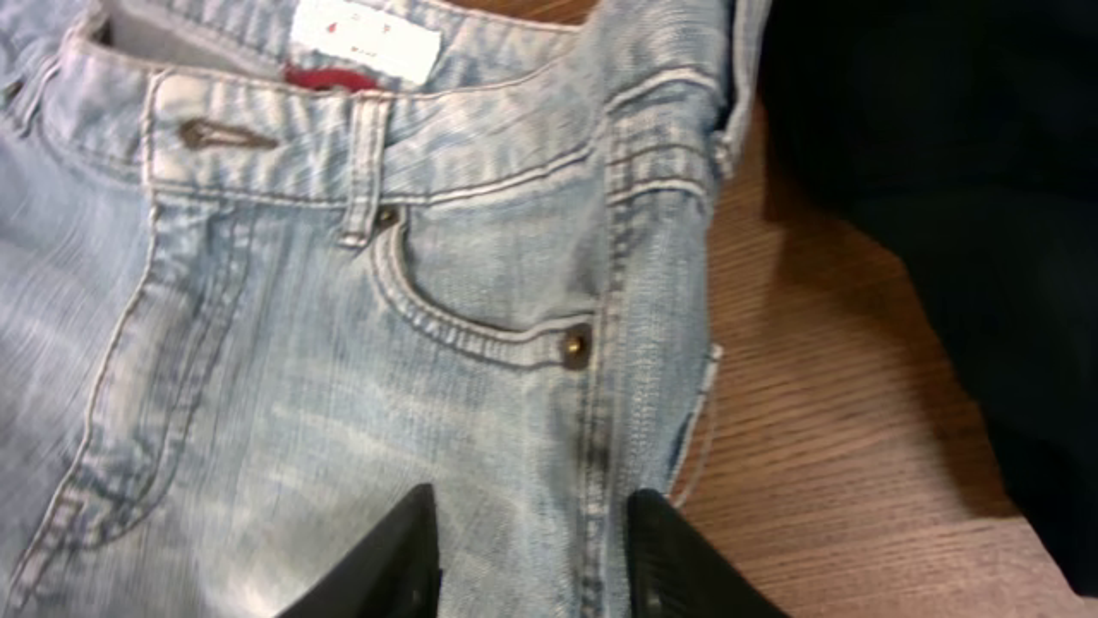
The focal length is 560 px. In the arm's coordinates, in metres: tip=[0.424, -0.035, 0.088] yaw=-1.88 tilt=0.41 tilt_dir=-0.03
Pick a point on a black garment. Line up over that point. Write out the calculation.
Black garment: pixel (932, 95)
Spot straight below the gripper: (578, 402)
Error right in the picture ≈ 0.092 m
Error up in the picture ≈ 0.088 m
Picture right, in the arm's axes = (cos(yaw), sin(yaw)) = (cos(-1.88), sin(-1.88)) = (-0.304, -0.953)
Picture up, in the arm's axes = (-sin(yaw), cos(yaw)) = (0.953, -0.304)
Move = error right × picture right + error up × picture up = 0.092 × (-0.304, -0.953) + 0.088 × (0.953, -0.304) = (0.056, -0.114) m
Goal = tip + move = (0.424, -0.035) + (0.056, -0.114) = (0.480, -0.149) m
Length of the move = √(0.056² + (-0.114)²) = 0.127 m
Lined up to begin with (within 0.02 m)? 0.127 ≥ 0.02, so no
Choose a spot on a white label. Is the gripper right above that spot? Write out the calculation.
White label: pixel (349, 31)
Spot straight below the gripper: (578, 402)
Error right in the picture ≈ -0.078 m
Error up in the picture ≈ 0.126 m
Picture right, in the arm's axes = (cos(yaw), sin(yaw)) = (cos(-1.88), sin(-1.88)) = (-0.304, -0.953)
Picture up, in the arm's axes = (-sin(yaw), cos(yaw)) = (0.953, -0.304)
Move = error right × picture right + error up × picture up = -0.078 × (-0.304, -0.953) + 0.126 × (0.953, -0.304) = (0.144, 0.036) m
Goal = tip + move = (0.424, -0.035) + (0.144, 0.036) = (0.568, 0.001) m
Length of the move = √(0.144² + 0.036²) = 0.148 m
Lined up (within 0.02 m)? 0.148 ≥ 0.02, so no
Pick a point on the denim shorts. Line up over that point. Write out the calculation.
Denim shorts: pixel (352, 290)
Spot straight below the gripper: (578, 402)
Error right in the picture ≈ -0.077 m
Error up in the picture ≈ 0.037 m
Picture right, in the arm's axes = (cos(yaw), sin(yaw)) = (cos(-1.88), sin(-1.88)) = (-0.304, -0.953)
Picture up, in the arm's axes = (-sin(yaw), cos(yaw)) = (0.953, -0.304)
Move = error right × picture right + error up × picture up = -0.077 × (-0.304, -0.953) + 0.037 × (0.953, -0.304) = (0.059, 0.062) m
Goal = tip + move = (0.424, -0.035) + (0.059, 0.062) = (0.483, 0.027) m
Length of the move = √(0.059² + 0.062²) = 0.086 m
Lined up to begin with (within 0.02 m)? 0.086 ≥ 0.02, so no
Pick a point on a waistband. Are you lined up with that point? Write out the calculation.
Waistband: pixel (627, 74)
Spot straight below the gripper: (578, 402)
Error right in the picture ≈ 0.014 m
Error up in the picture ≈ 0.090 m
Picture right, in the arm's axes = (cos(yaw), sin(yaw)) = (cos(-1.88), sin(-1.88)) = (-0.304, -0.953)
Picture up, in the arm's axes = (-sin(yaw), cos(yaw)) = (0.953, -0.304)
Move = error right × picture right + error up × picture up = 0.014 × (-0.304, -0.953) + 0.090 × (0.953, -0.304) = (0.082, -0.041) m
Goal = tip + move = (0.424, -0.035) + (0.082, -0.041) = (0.506, -0.076) m
Length of the move = √(0.082² + (-0.041)²) = 0.092 m
Lined up (within 0.02 m)? 0.092 ≥ 0.02, so no
